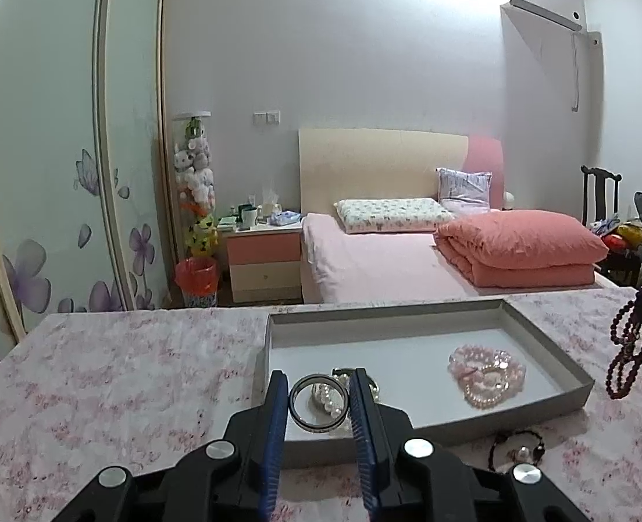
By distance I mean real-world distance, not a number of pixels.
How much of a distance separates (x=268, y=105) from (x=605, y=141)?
2.87m

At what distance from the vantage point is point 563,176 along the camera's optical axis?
8.310 feet

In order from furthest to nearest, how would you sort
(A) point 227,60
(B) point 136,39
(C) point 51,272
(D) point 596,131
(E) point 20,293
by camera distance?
1. (D) point 596,131
2. (A) point 227,60
3. (B) point 136,39
4. (C) point 51,272
5. (E) point 20,293

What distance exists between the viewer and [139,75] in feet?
5.46

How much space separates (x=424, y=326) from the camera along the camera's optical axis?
447 mm

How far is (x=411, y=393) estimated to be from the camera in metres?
0.34

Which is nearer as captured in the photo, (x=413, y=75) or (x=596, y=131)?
(x=413, y=75)

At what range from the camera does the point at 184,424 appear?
0.963ft

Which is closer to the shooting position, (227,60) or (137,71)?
(137,71)

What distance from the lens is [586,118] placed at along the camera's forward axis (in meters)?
2.40

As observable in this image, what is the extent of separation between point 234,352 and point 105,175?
136.1 cm

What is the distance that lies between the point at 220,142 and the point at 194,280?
918 millimetres

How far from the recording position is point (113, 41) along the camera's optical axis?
1268 mm

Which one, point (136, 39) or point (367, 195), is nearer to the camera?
point (136, 39)

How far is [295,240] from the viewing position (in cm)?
210.1

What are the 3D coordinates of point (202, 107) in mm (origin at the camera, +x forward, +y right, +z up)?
(2110, -768, 1016)

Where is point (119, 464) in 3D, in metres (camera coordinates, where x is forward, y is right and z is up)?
(0.237, -0.175, -0.171)

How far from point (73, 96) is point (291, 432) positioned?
57.22 inches

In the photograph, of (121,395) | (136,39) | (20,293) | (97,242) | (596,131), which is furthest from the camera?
(596,131)

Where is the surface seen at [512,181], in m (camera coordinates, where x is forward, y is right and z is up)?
(2.500, 1.497, 0.649)

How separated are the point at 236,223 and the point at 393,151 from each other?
1.12m

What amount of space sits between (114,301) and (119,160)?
0.68 metres

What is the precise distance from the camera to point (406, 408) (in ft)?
1.03
